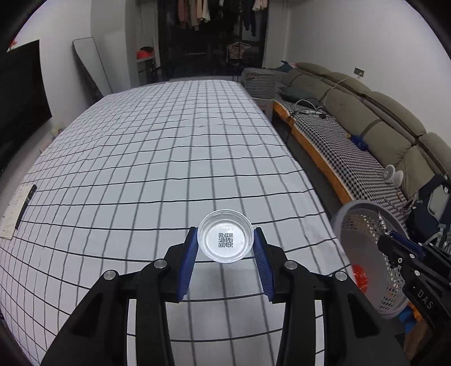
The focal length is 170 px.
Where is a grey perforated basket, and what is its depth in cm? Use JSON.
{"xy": [354, 224], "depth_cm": 33.0}
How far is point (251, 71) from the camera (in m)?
1.269
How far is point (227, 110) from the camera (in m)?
0.499
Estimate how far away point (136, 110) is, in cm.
51.8
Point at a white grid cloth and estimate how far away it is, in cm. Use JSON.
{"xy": [154, 158], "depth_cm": 31.9}
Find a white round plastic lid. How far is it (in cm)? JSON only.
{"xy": [224, 233], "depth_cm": 12.6}
